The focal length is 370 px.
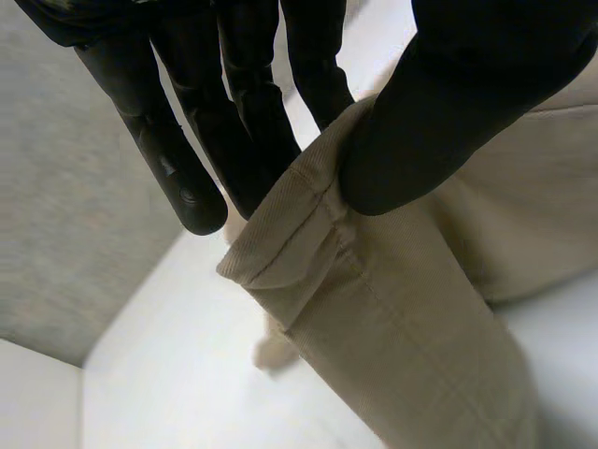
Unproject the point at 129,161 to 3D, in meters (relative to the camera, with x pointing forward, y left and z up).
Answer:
(0.689, 0.322, 0.125)

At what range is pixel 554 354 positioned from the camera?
0.207 meters

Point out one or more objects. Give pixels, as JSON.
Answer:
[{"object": "shorts", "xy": [401, 318]}]

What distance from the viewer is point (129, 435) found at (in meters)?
0.472

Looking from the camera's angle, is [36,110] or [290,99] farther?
[290,99]

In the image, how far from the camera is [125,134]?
0.675 m

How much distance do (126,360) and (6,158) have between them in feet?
1.273

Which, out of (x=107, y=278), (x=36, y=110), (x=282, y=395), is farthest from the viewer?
(x=107, y=278)

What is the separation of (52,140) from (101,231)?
0.178 metres

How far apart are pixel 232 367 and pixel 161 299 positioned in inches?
11.47

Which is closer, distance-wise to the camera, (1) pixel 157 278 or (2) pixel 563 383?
(2) pixel 563 383

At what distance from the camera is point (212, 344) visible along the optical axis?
46.1cm

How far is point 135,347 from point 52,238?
0.840ft

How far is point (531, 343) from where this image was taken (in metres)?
0.217

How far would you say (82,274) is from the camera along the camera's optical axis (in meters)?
0.695

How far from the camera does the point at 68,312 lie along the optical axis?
0.698 metres

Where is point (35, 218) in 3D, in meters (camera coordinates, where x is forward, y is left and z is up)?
(0.638, 0.463, 0.016)

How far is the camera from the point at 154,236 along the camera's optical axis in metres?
0.744
